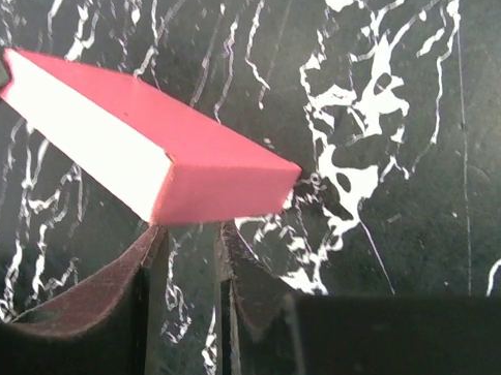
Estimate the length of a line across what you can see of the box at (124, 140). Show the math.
Real size ≈ 12.8 cm
Edge pixels: (12, 79), (260, 214)
Size in the image = √((260 - 12)² + (214 - 79)²) = 282 px
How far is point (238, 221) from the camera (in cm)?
22.3
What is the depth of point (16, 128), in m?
0.366
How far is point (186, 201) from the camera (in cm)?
15.4
